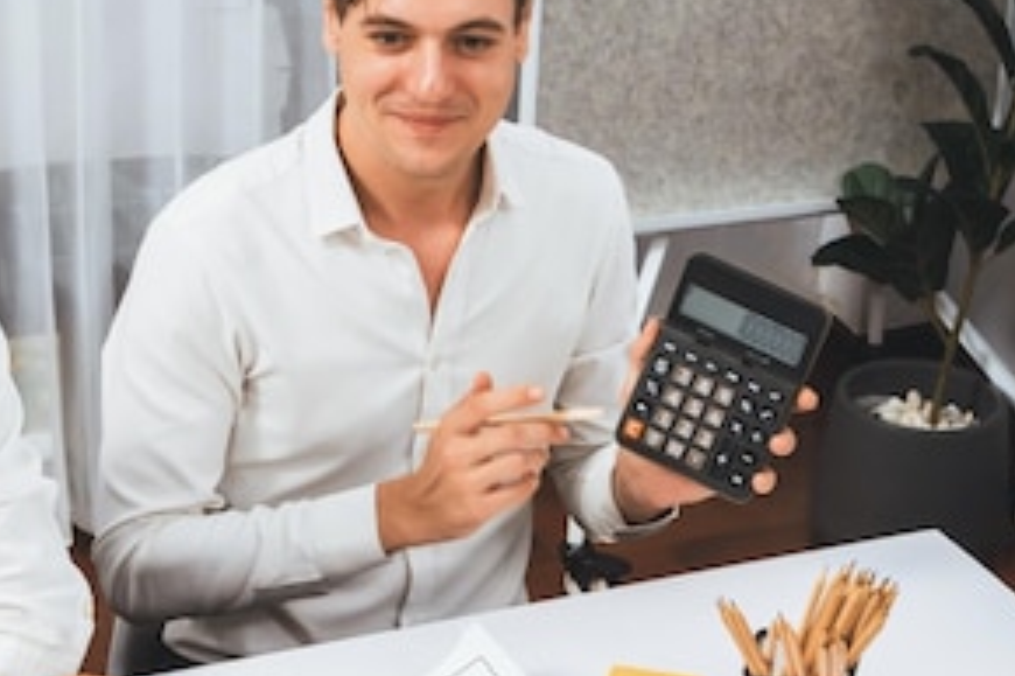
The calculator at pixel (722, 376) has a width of 0.12 meters.
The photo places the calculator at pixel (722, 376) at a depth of 2.64 meters.
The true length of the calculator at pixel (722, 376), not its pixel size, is 0.17 meters.
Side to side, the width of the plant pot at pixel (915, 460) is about 0.25 meters.
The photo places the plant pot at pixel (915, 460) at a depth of 4.28 meters.
